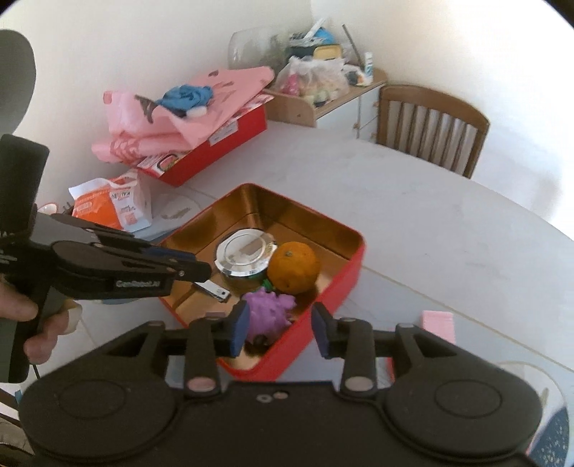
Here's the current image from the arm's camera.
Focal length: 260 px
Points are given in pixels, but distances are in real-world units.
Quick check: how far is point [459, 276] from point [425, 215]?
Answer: About 0.115 m apart.
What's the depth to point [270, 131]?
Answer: I'd say 0.599 m.
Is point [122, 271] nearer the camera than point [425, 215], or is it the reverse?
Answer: The nearer one is point [122, 271].
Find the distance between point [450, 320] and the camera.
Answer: Its depth is about 0.246 m.
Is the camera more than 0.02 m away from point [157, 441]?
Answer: Yes
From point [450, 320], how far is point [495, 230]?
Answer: Close to 0.206 m.
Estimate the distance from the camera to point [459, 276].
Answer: The camera is 0.285 m from point [459, 276].
